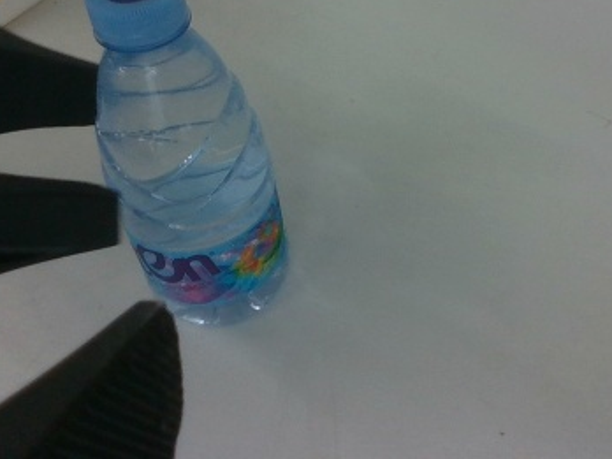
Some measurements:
the bottle seen at (185, 160) left-right relation to gripper: left
the bottle seen at (185, 160) forward distance from tips along the tool axis (centimeters): 16.9
